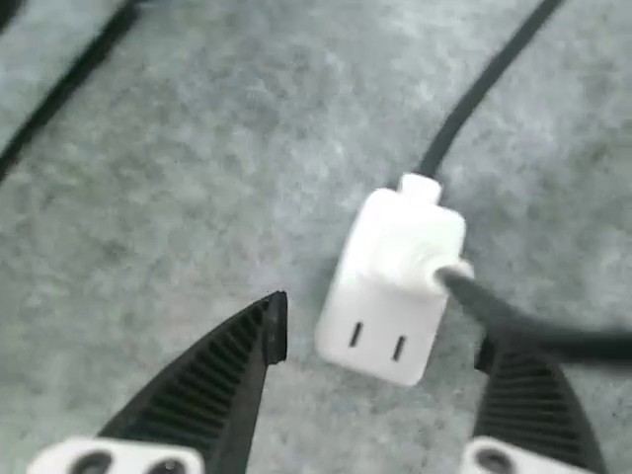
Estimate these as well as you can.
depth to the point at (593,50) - 13.4 cm
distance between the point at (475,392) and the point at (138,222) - 12.1 cm
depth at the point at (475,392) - 14.3 cm
